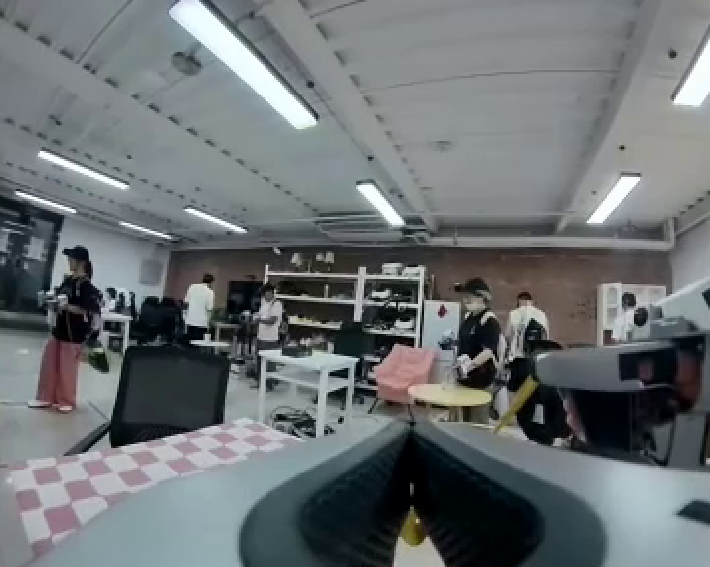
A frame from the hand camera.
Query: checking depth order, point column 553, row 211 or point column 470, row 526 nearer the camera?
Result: Point column 470, row 526.
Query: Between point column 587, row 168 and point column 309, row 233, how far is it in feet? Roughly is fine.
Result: 14 feet.
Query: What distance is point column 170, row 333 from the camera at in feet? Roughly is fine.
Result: 19 feet.
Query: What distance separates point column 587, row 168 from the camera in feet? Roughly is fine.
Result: 7 feet.
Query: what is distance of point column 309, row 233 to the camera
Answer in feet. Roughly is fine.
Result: 17 feet.
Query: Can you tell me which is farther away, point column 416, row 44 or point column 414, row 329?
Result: Point column 414, row 329.
